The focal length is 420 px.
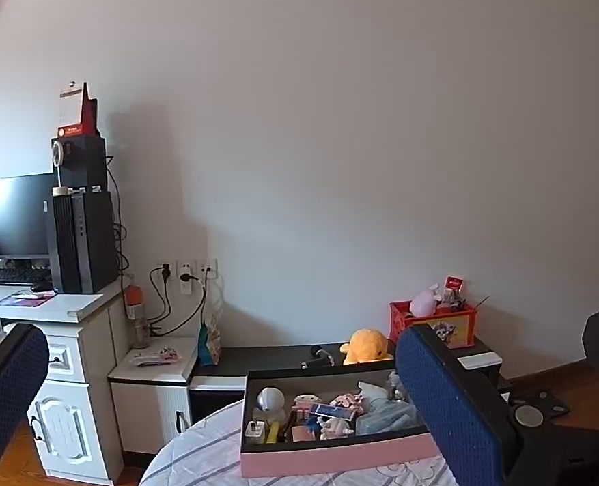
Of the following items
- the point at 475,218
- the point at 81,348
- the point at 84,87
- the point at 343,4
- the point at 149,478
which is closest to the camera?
the point at 149,478

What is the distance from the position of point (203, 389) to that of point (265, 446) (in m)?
0.973

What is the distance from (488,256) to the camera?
71.57 inches

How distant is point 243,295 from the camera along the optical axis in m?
1.758

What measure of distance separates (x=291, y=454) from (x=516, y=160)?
1.759 meters

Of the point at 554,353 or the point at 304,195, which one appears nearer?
the point at 304,195

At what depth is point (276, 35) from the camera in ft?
5.390

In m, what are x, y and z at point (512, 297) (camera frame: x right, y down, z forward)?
(1.046, 0.277, 1.852)

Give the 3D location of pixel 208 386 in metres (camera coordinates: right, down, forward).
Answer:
(-0.307, 0.520, 1.423)

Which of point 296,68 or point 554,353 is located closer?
point 296,68

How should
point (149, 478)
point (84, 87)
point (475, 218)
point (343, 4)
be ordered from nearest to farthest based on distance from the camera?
point (149, 478) < point (84, 87) < point (343, 4) < point (475, 218)

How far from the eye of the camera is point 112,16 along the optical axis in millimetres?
1574

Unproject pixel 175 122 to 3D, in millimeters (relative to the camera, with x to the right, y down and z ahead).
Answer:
(-510, -504, 1654)

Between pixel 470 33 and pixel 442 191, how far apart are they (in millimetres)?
771

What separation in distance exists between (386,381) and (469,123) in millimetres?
1421

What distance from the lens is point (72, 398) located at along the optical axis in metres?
1.215

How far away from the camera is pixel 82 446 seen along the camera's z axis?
1.249 meters

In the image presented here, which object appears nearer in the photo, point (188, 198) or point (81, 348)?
point (81, 348)

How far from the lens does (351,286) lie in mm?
1785

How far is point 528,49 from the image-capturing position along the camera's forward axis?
1.727 m

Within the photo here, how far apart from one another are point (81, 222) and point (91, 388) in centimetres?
58.9

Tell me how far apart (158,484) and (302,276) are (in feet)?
4.313

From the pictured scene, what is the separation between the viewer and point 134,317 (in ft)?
5.253
